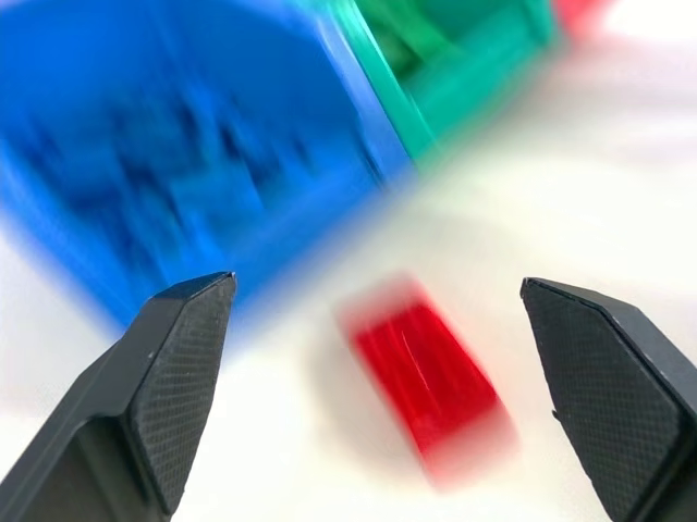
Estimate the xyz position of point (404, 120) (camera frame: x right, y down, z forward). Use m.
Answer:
(0.023, -0.057, 0.171)

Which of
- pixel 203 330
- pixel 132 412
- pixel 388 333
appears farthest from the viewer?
pixel 388 333

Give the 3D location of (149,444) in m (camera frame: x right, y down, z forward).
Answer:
(-0.028, 0.026, 0.061)

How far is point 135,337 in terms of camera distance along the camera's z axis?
0.07 meters

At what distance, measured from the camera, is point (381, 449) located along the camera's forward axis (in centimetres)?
13.7

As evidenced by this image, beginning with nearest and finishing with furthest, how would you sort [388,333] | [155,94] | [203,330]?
1. [203,330]
2. [388,333]
3. [155,94]

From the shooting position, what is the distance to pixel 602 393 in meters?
0.07

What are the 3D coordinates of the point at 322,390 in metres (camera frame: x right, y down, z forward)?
(-0.009, 0.045, 0.150)

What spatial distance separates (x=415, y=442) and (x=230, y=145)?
0.16 m

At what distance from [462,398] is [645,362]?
77mm

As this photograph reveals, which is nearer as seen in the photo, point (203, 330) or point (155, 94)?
point (203, 330)

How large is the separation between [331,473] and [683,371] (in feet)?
0.34

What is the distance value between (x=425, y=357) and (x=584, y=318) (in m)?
0.07

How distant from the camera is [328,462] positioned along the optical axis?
0.14m

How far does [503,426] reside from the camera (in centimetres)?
13.2

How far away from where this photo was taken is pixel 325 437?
14.2cm

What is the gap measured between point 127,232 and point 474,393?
148 mm

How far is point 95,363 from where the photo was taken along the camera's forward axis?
0.209 ft

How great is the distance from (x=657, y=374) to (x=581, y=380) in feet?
0.06

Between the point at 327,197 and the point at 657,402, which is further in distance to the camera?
the point at 327,197

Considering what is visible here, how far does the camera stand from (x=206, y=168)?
200 millimetres

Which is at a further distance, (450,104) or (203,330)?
(450,104)

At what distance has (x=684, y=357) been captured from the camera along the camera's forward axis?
2.54 inches
